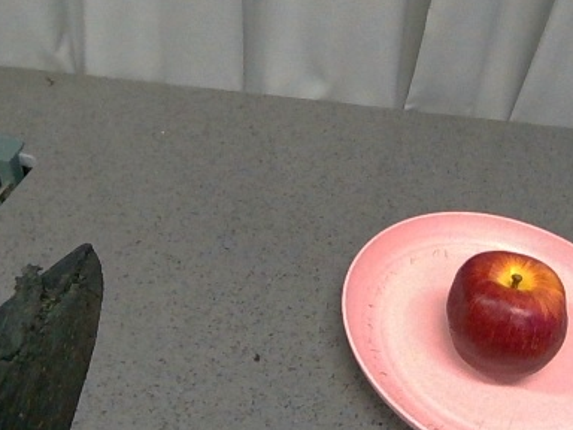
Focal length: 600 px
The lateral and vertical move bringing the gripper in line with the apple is 4.9 inches right and 7.9 inches down.
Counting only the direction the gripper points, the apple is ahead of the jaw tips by 7.5 inches.
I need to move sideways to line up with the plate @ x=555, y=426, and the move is 6.4 inches right.
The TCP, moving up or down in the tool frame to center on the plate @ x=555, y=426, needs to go 10.8 inches down.
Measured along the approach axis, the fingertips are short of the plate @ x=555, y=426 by 6.4 inches.
